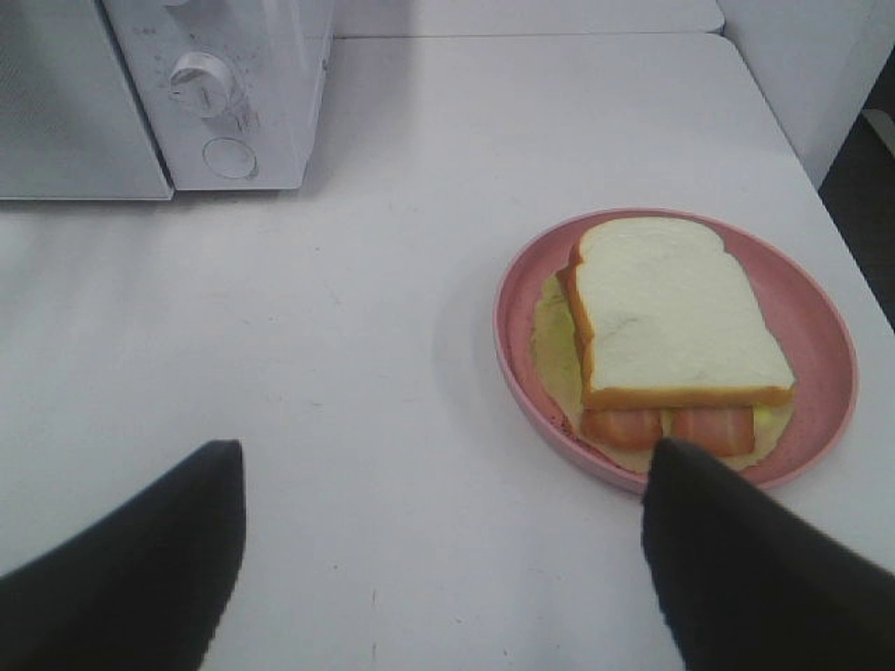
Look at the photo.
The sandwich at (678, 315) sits 30.4 cm from the gripper's fingertips.
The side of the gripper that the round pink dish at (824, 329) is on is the right.
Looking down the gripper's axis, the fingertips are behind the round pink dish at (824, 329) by 28.4 cm.
